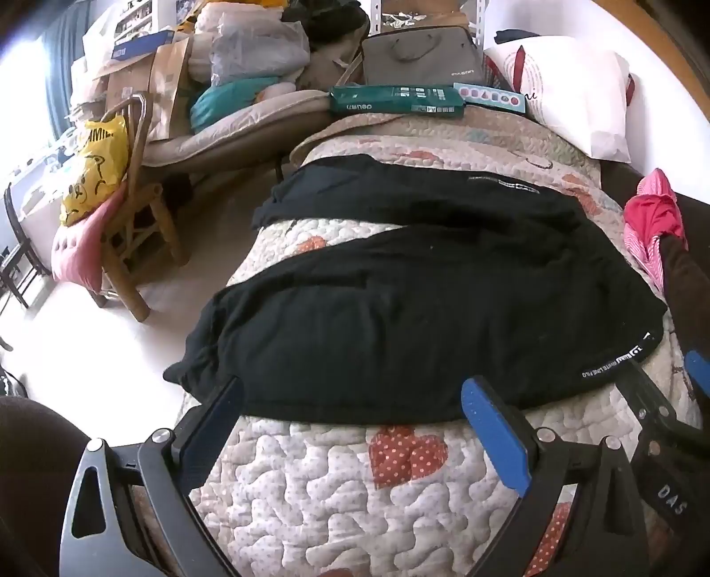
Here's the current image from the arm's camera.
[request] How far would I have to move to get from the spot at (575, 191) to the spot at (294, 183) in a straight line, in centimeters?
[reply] Roughly 50.8 centimeters
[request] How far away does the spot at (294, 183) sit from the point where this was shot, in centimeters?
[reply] Roughly 37.5 centimeters
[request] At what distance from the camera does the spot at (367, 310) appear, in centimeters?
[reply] Roughly 20.2 centimeters
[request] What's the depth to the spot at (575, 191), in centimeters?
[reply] Roughly 35.8 centimeters
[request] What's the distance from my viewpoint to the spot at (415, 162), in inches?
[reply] Roughly 15.5 inches
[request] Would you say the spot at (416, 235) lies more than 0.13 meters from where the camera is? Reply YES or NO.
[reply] YES
